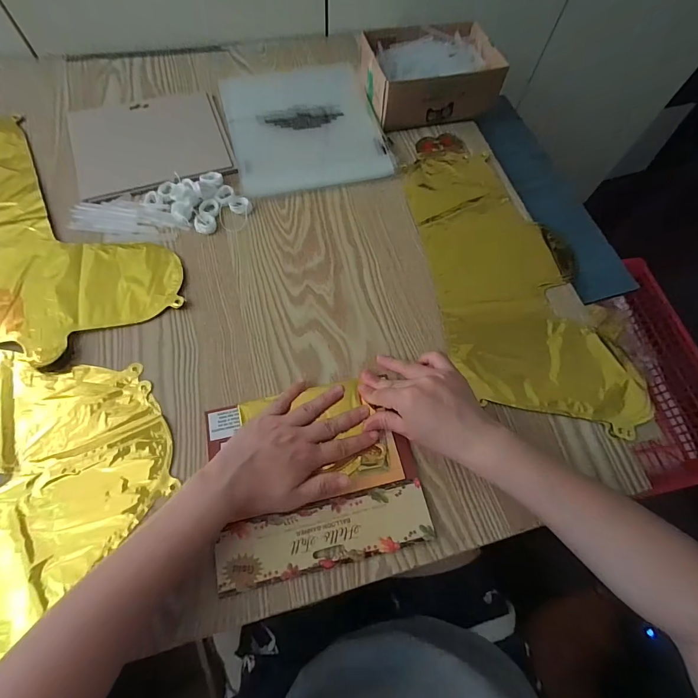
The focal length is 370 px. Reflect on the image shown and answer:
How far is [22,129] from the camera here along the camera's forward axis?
529 mm

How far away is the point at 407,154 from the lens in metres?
0.54

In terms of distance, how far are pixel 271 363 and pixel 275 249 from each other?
0.504 ft

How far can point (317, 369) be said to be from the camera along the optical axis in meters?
0.40

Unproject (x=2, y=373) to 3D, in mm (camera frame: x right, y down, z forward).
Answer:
(-360, 25, 385)

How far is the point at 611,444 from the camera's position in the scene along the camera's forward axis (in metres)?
0.39

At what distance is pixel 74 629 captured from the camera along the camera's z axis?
0.24 metres

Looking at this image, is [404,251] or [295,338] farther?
[404,251]

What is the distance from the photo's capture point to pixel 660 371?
827mm

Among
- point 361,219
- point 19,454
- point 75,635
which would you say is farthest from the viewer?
point 361,219

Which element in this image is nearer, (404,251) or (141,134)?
(404,251)

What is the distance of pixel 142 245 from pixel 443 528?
1.529ft

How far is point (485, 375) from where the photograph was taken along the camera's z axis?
1.342ft

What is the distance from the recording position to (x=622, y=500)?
0.29 meters

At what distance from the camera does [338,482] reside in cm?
33.5

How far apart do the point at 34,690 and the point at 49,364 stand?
27.5cm

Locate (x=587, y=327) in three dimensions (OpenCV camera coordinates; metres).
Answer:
(0.288, -0.026, 0.447)

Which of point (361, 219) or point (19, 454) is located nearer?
point (19, 454)

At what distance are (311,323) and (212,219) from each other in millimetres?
193

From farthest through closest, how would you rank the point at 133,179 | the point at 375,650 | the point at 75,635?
the point at 133,179 > the point at 375,650 > the point at 75,635

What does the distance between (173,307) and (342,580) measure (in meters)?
0.33

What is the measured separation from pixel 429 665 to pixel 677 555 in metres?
0.23

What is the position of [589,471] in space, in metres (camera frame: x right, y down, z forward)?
(0.242, 0.123, 0.373)
